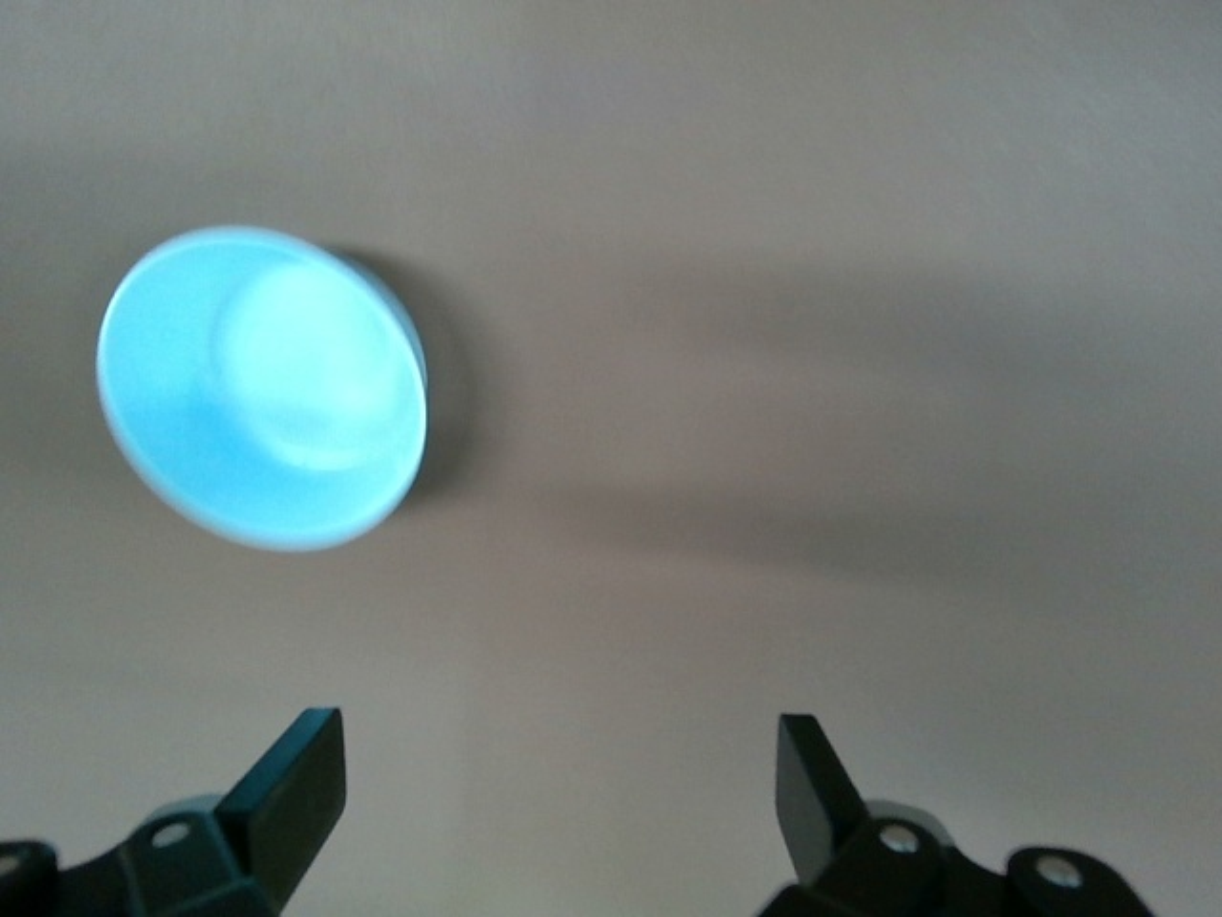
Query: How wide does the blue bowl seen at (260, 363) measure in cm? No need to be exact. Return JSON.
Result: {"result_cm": 12}
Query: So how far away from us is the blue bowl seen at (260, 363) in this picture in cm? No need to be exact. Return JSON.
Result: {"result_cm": 31}
